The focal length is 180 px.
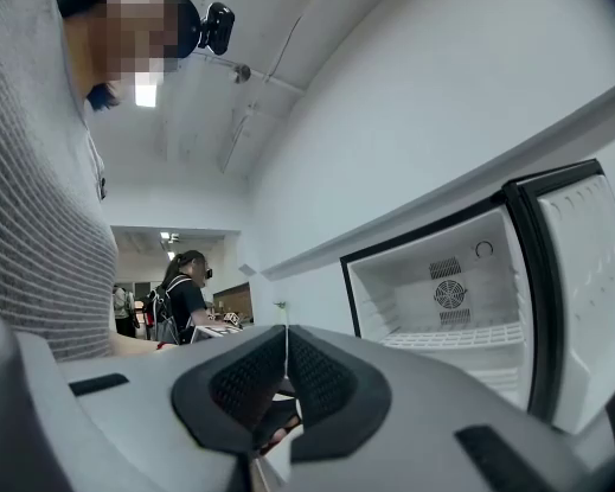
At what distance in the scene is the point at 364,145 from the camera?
1104 mm

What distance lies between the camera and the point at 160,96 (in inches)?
44.50

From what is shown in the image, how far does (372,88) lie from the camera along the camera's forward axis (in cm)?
99.0

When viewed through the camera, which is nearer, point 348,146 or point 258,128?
point 348,146

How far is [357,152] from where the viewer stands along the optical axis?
1151 mm

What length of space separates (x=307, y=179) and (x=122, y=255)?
17.104ft

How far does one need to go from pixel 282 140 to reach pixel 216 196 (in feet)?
4.128

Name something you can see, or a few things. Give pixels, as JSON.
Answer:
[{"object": "fridge", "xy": [447, 308]}]

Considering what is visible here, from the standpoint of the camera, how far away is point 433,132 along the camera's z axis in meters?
0.776

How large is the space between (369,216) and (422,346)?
2.761ft

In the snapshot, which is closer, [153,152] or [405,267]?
[405,267]

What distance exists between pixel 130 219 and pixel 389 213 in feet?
8.804

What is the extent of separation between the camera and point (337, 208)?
131.3 cm

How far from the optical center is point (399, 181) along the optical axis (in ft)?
3.131

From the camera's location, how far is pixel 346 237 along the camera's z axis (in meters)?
1.306

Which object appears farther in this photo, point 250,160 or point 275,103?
point 250,160

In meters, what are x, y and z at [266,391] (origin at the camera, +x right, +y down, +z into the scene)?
(-0.020, 0.081, 0.081)

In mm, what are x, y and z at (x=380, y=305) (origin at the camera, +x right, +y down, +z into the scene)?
(234, 186, 542)
